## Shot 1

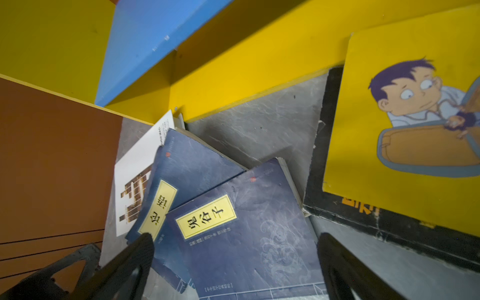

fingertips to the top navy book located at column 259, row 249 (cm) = 12.5
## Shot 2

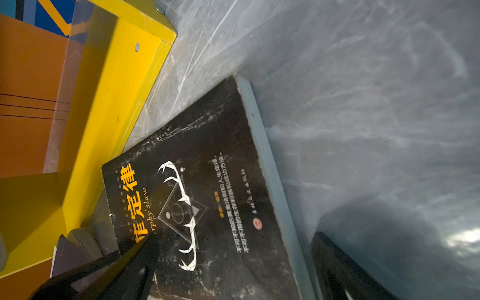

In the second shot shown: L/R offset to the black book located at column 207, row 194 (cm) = left: 1.8
